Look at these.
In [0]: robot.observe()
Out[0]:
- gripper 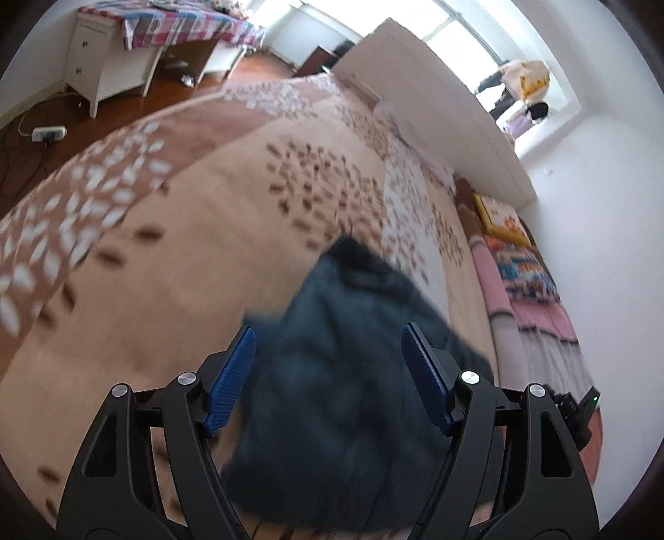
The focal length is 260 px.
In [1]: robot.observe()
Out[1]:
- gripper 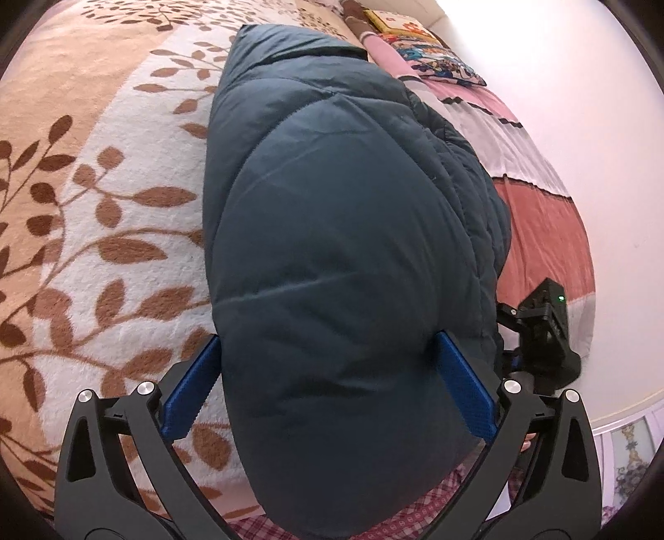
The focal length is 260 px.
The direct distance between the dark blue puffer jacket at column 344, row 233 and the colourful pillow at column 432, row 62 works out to 103.8 cm.
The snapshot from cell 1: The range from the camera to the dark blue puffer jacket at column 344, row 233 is 8.7 cm.
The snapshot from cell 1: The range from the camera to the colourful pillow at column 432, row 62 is 67.7 cm.
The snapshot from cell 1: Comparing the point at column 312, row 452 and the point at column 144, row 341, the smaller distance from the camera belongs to the point at column 312, row 452.
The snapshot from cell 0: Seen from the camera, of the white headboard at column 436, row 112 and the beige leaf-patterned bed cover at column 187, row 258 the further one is the white headboard.
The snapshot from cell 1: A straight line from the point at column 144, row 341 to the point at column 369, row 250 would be 12.4 cm long.
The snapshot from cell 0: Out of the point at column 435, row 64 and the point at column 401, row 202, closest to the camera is the point at column 401, row 202.
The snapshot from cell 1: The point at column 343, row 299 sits 8.6 cm from the camera.
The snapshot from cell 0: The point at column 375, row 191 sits 62.3 cm from the camera.
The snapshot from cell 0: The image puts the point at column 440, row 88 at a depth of 122.5 cm.
